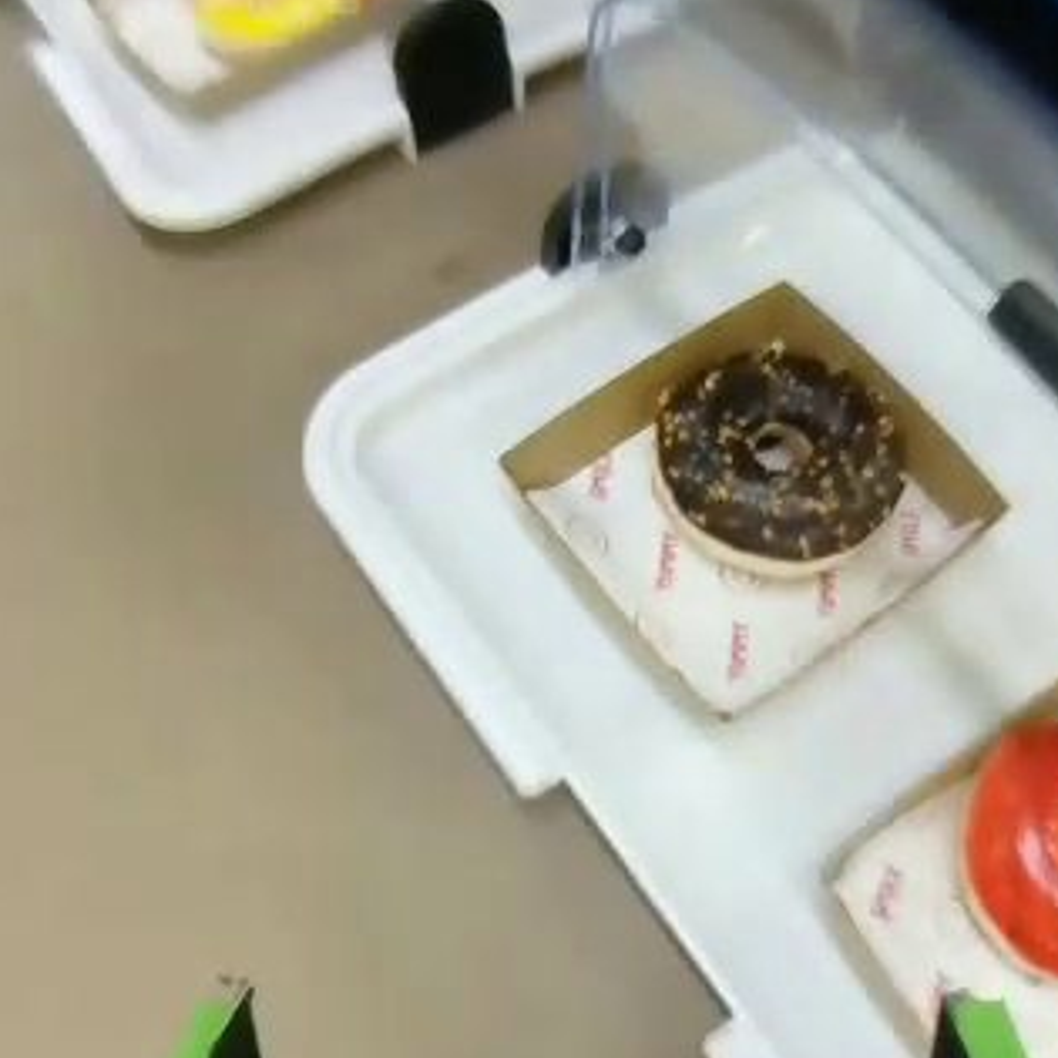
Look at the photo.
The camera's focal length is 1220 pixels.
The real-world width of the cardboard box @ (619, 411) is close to 0.141 metres.
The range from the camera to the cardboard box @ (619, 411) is 0.454 metres.
